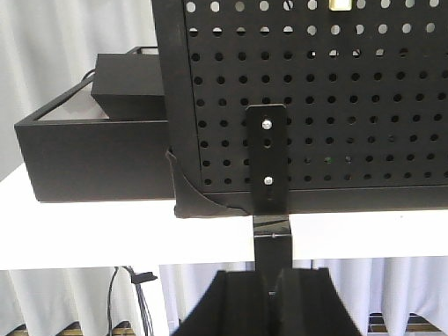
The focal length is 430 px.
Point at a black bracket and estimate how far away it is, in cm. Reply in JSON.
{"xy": [267, 120], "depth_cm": 32.0}
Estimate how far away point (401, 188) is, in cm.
35.3
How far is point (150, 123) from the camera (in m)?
0.35
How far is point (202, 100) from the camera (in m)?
0.32
